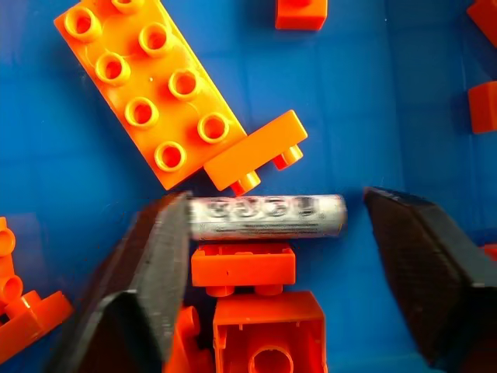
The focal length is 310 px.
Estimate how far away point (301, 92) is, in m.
0.107
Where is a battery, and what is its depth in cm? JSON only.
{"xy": [265, 216], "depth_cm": 9.8}
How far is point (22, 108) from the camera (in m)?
0.107
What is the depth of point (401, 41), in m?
0.105
